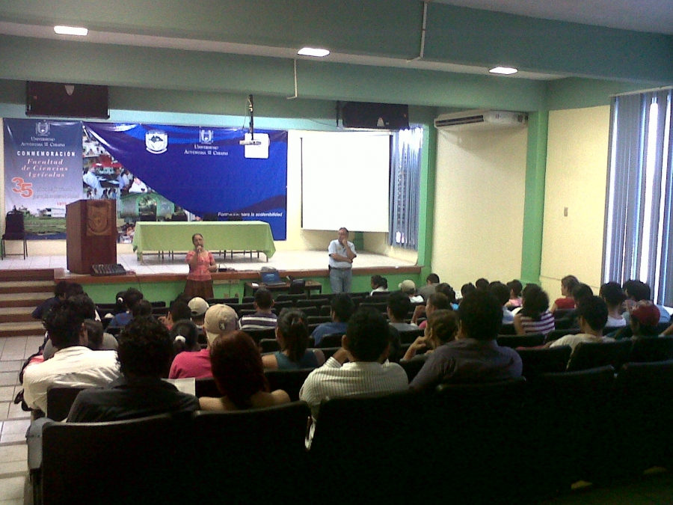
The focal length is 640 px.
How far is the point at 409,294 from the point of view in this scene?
6.70 meters

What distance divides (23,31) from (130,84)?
1103 mm

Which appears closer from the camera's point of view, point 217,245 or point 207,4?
point 207,4

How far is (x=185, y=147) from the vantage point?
12328mm

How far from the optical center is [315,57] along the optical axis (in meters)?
7.20

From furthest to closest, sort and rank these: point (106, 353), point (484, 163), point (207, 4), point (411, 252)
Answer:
point (411, 252), point (484, 163), point (207, 4), point (106, 353)

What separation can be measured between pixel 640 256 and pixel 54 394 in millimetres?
6509

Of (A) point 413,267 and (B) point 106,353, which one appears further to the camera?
(A) point 413,267

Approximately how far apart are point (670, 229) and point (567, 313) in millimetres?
2477

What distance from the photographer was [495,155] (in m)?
9.41

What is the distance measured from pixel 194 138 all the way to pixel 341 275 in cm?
499

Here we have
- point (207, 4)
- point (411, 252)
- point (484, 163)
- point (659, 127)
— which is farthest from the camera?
point (411, 252)

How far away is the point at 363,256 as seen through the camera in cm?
1249

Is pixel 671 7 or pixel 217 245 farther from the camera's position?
pixel 217 245

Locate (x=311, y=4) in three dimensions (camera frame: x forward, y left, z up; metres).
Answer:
(4.59, 0.18, 1.77)

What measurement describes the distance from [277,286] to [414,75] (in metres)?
3.35

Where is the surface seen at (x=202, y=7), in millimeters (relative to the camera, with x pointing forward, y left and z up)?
(4363, 910, 1658)

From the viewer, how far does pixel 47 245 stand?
11391 mm

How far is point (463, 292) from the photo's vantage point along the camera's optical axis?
522 centimetres

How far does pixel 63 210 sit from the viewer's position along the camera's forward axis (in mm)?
11453

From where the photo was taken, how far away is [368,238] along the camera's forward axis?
13633mm

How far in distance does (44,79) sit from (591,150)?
625 centimetres

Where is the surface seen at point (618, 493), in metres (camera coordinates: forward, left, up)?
(2.94, -1.29, -1.10)
